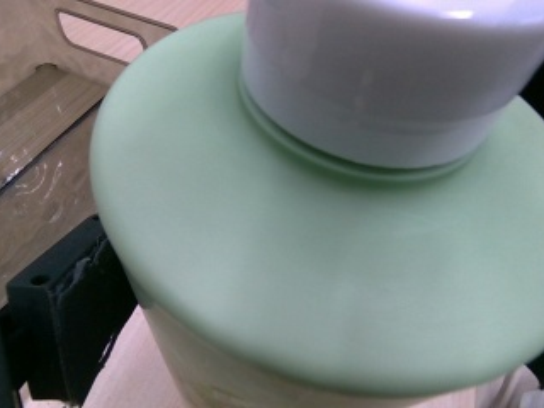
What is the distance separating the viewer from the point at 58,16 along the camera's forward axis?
0.966ft

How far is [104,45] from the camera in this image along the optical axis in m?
0.38

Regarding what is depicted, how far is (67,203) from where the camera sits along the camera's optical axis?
0.26 metres

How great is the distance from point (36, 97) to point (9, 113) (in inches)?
1.01

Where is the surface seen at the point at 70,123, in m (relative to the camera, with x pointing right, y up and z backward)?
(-0.167, 0.067, -0.302)

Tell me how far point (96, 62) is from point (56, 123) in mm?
65

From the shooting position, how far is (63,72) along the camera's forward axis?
33.6cm

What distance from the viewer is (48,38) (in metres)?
0.32

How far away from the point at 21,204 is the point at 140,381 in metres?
0.15

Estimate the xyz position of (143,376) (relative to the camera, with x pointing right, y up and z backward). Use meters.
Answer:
(-0.070, -0.095, -0.200)

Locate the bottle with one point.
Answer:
(332,255)

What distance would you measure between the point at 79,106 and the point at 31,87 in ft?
0.16

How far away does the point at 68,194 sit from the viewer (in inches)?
10.27

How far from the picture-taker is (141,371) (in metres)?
0.20

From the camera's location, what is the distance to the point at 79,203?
0.26 meters
